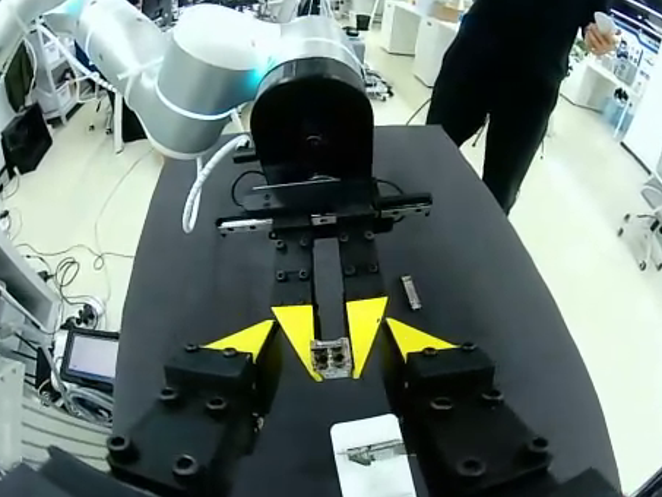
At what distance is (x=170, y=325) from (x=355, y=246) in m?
0.338

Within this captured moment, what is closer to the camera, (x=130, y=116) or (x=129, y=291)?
(x=129, y=291)

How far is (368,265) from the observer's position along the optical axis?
0.555 ft

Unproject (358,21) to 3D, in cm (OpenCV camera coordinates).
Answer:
(41.8, -357.0, 391.1)

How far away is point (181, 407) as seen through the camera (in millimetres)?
67

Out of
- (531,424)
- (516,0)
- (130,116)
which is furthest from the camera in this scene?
(130,116)

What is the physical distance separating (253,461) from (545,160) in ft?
8.838

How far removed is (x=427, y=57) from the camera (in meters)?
2.574

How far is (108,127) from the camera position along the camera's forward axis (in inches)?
81.53

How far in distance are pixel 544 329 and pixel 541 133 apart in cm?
80.1

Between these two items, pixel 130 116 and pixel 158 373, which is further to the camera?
pixel 130 116

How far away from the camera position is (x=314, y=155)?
0.586 ft

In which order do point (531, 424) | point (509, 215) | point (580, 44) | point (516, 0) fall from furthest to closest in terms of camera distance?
point (580, 44) > point (509, 215) > point (516, 0) > point (531, 424)

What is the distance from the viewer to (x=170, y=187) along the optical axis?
552mm

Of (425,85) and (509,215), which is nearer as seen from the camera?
(509,215)

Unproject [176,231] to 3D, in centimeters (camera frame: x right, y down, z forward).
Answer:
(-26.8, -2.3, 48.8)

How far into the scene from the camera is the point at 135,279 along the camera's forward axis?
425mm

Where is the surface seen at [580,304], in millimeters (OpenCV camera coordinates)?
(1320, 349, 1236)

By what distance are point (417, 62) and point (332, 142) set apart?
336.9 cm

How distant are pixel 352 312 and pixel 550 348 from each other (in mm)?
396

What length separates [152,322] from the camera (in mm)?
386

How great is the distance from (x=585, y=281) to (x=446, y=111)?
1307mm

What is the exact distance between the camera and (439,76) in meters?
0.937
